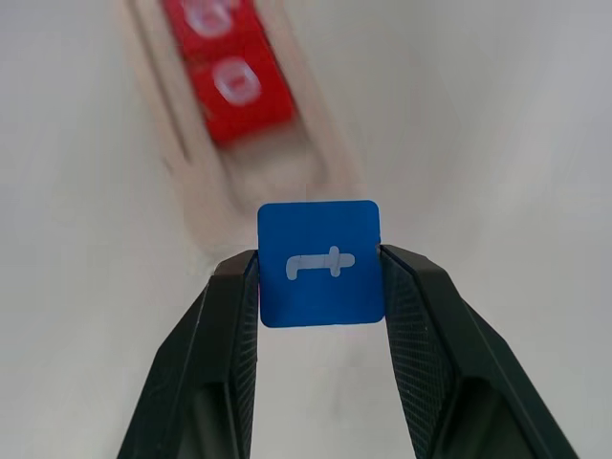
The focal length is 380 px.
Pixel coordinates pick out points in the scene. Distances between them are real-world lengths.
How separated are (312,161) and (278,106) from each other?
0.072ft

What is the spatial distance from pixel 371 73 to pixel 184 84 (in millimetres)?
68

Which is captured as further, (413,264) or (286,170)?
(286,170)

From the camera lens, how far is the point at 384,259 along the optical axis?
0.307ft

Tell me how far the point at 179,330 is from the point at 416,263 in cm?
4.9

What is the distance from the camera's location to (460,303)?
0.07 m

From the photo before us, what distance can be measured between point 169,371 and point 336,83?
0.11 m

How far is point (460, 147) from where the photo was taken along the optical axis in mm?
141

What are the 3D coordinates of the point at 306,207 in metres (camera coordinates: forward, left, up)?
(0.099, -0.002, 0.006)

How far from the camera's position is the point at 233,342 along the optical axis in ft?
0.21

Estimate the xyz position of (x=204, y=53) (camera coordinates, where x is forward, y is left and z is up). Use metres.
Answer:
(0.132, 0.033, 0.062)

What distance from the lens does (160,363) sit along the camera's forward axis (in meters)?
0.06

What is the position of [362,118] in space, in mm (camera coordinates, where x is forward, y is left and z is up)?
(138, -23, 40)

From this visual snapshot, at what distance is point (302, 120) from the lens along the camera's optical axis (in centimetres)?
13.5

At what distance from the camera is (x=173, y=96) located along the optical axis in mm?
130

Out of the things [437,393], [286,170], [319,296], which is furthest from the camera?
[286,170]

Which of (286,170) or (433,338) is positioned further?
(286,170)

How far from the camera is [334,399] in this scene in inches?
4.68

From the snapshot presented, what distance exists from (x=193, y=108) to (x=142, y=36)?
3.3 cm

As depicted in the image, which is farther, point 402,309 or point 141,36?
point 141,36

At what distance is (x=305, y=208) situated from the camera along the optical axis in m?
0.10

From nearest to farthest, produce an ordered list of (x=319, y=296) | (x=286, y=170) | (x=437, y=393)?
(x=437, y=393) < (x=319, y=296) < (x=286, y=170)

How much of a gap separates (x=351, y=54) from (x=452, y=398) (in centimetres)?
12.3
